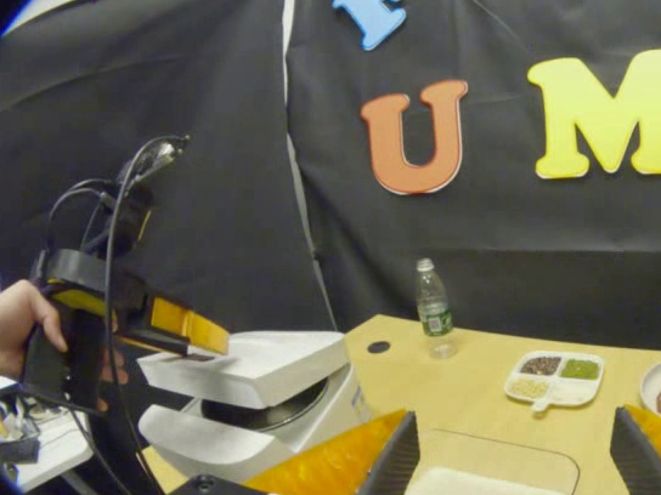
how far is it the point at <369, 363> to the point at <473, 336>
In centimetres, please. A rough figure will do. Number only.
24
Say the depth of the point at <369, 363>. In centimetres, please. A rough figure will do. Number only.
81
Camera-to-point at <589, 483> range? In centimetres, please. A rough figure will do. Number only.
30
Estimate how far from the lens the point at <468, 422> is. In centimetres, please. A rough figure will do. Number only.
51
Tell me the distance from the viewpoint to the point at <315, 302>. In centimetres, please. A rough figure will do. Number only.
115
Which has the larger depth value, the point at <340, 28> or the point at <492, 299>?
point at <340, 28>
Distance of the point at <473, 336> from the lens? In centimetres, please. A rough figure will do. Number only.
80
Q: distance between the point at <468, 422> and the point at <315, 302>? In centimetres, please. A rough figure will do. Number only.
70
